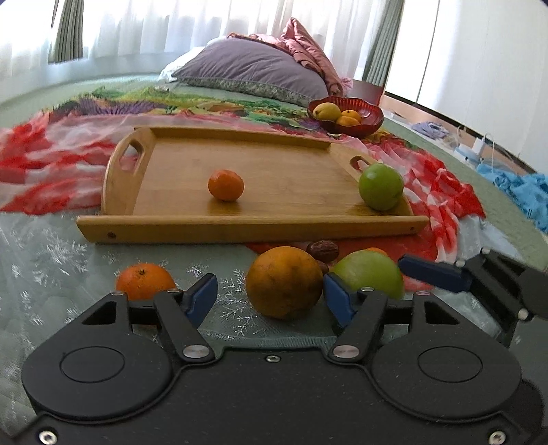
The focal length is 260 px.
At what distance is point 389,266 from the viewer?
0.161 metres

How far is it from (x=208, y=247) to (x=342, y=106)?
691 mm

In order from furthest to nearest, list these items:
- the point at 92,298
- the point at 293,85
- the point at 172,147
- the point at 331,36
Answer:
the point at 331,36
the point at 293,85
the point at 172,147
the point at 92,298

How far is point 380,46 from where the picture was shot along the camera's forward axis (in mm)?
1476

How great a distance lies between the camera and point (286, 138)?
43.4cm

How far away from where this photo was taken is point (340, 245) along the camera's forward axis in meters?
0.244

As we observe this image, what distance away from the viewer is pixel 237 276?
188mm

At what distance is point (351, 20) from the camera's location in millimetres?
1377

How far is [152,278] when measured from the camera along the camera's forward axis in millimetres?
135

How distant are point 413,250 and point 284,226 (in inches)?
6.29

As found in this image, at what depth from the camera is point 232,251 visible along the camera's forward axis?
0.209 m

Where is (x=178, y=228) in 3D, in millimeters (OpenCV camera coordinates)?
(-75, 11, 191)

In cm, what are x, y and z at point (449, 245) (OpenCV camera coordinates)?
(22.4, 3.9, 26.6)

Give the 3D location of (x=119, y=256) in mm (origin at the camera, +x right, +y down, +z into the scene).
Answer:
(-122, 33, 174)

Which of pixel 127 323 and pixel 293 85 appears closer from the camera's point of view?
pixel 127 323

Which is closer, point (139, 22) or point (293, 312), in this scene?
point (293, 312)

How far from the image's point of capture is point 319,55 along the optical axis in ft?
3.358

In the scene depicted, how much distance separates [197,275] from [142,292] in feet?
0.185

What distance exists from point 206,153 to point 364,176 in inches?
8.46

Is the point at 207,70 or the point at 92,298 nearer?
the point at 92,298

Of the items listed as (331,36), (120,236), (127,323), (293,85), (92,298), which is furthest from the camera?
(331,36)

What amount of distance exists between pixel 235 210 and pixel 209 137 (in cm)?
20.0

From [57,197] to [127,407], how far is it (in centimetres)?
26.1
